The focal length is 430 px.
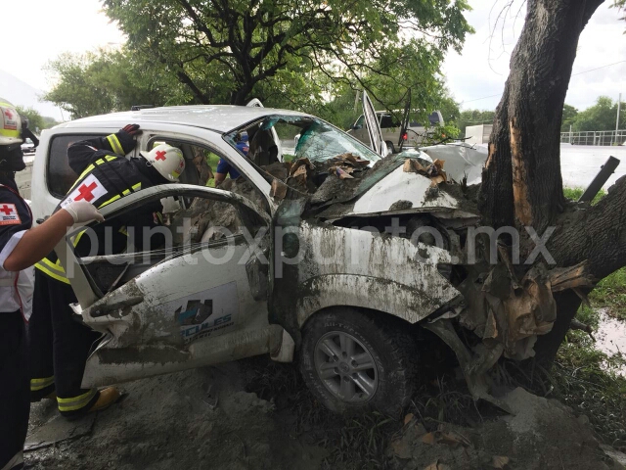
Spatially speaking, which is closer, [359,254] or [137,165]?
[359,254]

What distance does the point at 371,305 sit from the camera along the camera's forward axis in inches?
90.8

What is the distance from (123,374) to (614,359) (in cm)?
326

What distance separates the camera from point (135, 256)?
109 inches

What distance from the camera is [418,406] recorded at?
2.38 meters

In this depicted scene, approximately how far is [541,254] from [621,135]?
37314 millimetres

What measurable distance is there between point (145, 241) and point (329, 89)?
8.54 meters

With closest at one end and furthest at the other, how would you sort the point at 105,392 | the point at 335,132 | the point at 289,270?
the point at 289,270 → the point at 105,392 → the point at 335,132

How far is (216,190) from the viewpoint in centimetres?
256

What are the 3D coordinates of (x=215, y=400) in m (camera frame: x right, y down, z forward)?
(-0.64, 1.08, 2.83)

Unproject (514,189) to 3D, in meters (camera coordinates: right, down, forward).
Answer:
(1.12, -0.25, 2.40)

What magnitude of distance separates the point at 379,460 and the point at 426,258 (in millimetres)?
1092

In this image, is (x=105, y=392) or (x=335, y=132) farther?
(x=335, y=132)

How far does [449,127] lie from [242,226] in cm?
699

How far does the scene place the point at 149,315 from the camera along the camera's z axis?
7.73 ft

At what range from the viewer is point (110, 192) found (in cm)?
272

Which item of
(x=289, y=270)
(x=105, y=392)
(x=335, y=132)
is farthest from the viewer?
(x=335, y=132)

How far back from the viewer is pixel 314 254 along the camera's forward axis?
2.45 meters

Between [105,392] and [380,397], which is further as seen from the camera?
[105,392]

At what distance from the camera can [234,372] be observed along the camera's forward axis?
3135mm

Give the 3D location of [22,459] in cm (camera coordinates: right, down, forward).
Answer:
(-154, 119, 229)

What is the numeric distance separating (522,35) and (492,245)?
1.11m

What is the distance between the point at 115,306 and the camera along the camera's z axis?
233cm
